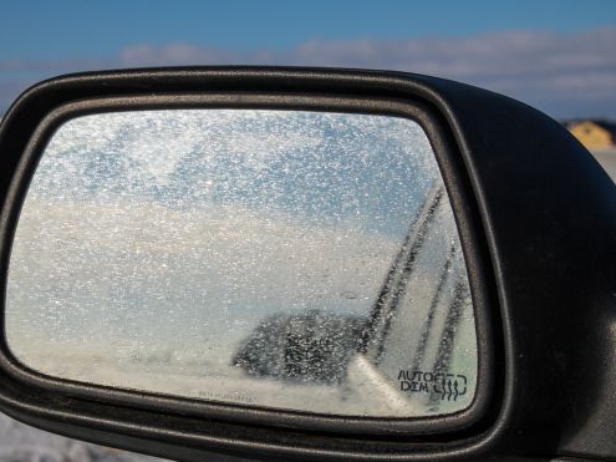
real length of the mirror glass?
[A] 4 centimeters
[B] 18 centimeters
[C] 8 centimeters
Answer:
B
